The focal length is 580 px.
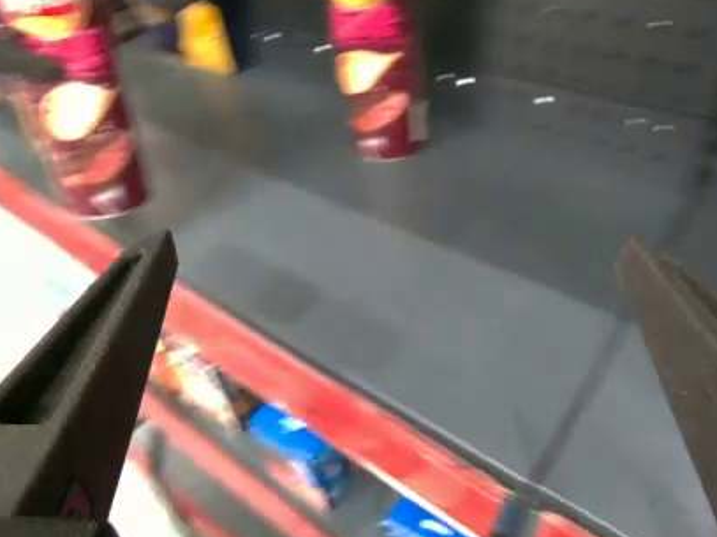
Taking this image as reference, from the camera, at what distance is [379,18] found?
43.1 cm

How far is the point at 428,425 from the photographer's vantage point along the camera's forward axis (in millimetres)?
330

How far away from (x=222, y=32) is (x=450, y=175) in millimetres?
363

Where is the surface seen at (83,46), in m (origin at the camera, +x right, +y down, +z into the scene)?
(-0.182, -0.147, 0.377)

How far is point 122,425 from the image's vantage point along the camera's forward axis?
94 millimetres

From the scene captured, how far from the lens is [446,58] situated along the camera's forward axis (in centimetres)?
51.3

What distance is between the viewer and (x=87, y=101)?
1.320ft

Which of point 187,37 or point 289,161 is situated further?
point 187,37

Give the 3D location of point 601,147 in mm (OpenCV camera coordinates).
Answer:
(190, -95, 447)

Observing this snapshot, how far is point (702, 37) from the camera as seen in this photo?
38.6 centimetres

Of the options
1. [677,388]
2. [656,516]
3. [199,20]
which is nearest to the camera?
[677,388]

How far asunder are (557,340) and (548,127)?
204 mm

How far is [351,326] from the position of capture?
385mm

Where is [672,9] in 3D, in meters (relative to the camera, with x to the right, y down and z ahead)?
(0.212, -0.175, 0.384)

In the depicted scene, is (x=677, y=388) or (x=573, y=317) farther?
(x=573, y=317)

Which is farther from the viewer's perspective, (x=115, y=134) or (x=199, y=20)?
(x=199, y=20)

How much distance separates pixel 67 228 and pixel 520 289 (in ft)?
1.28

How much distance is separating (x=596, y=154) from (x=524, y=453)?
250 mm

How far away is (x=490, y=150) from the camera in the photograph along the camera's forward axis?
18.55 inches

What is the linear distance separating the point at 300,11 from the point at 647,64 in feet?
1.14

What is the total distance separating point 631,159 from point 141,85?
52.1 centimetres

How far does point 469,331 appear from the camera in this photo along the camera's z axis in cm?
36.7

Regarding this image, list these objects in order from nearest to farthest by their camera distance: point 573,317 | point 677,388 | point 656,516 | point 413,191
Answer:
point 677,388, point 656,516, point 573,317, point 413,191
